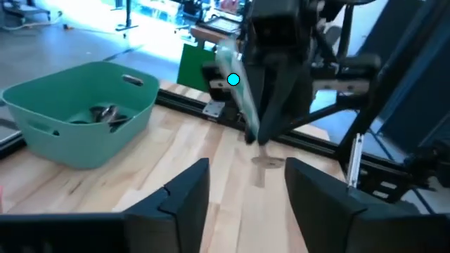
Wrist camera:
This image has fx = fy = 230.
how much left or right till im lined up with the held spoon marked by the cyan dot 0.6 centimeters to the left
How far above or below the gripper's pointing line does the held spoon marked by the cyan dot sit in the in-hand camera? 3.5 centimeters up
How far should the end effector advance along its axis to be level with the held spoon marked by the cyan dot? 5.0 centimeters
